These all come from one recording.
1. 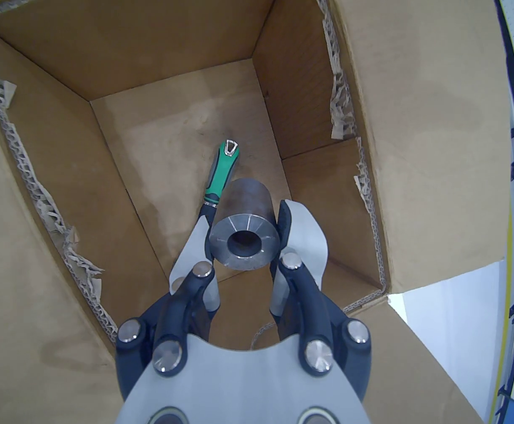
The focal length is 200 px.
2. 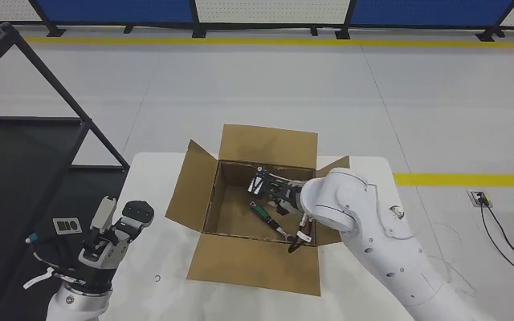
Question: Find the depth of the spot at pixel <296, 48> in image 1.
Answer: 184 millimeters

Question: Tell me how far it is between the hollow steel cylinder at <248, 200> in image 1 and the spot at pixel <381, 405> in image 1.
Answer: 171 millimeters

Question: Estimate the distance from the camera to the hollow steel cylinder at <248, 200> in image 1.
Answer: 117 millimeters

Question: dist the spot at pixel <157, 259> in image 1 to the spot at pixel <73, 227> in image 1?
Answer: 152 millimeters

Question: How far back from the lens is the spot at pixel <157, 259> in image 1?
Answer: 280 millimeters

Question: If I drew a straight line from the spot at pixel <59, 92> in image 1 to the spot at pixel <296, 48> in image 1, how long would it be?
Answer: 225 millimeters

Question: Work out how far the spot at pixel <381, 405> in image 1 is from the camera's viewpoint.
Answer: 139 millimeters

